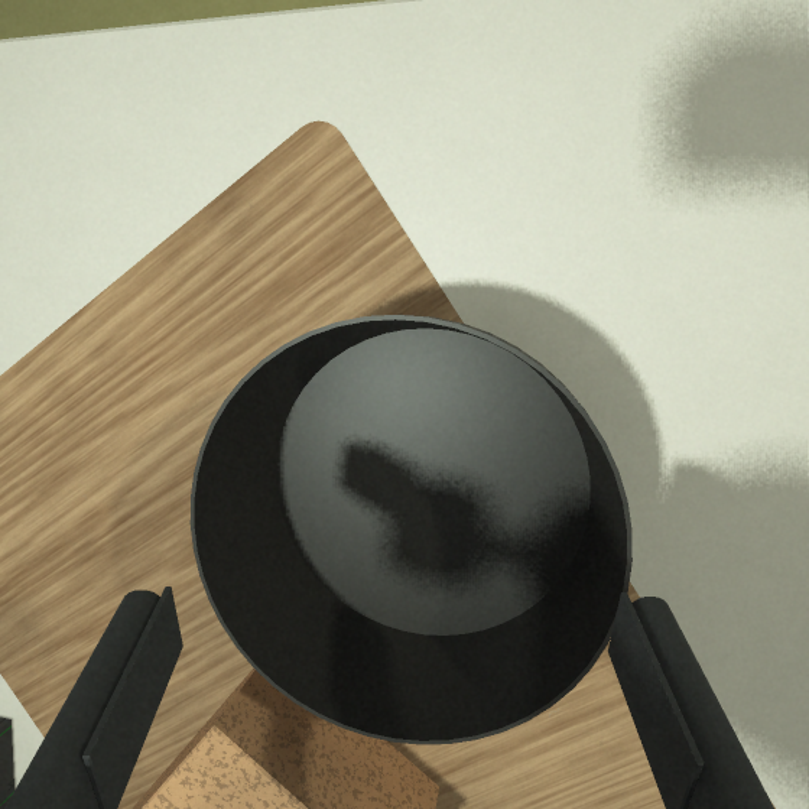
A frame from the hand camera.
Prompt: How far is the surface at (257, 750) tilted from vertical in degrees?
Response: approximately 0°

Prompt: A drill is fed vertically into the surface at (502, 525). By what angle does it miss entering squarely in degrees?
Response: approximately 0°

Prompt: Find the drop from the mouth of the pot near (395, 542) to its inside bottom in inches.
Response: approximately 1.9 inches

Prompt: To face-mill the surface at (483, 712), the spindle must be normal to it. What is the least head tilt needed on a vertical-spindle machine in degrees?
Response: approximately 87°

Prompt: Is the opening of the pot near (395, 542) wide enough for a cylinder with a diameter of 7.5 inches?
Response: no

